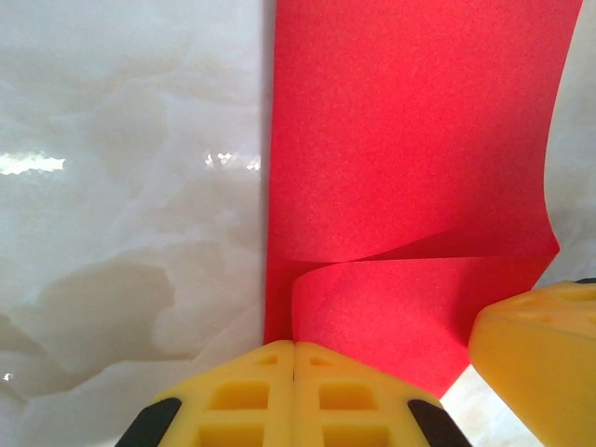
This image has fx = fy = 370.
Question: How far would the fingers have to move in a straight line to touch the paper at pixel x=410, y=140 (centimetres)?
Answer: 6 centimeters

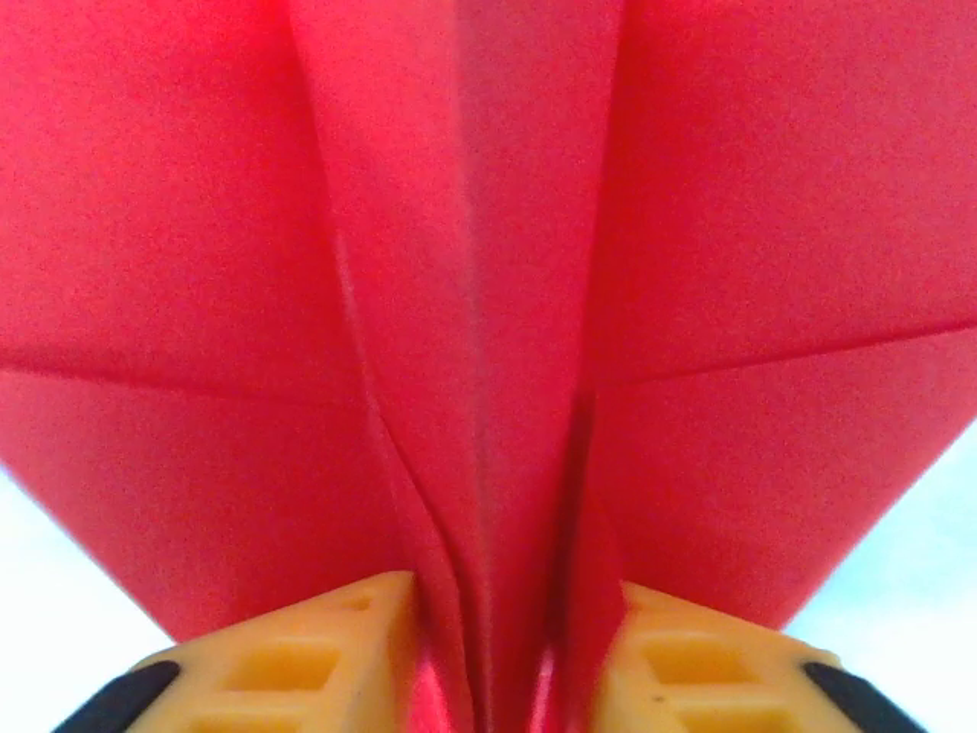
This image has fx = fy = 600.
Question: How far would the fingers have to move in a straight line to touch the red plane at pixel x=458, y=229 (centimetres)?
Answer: 6 centimeters

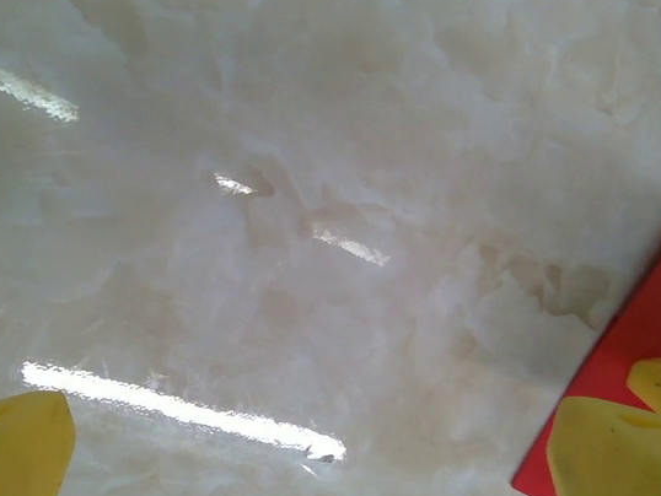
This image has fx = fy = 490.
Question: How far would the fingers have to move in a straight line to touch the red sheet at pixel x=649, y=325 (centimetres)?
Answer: 20 centimeters

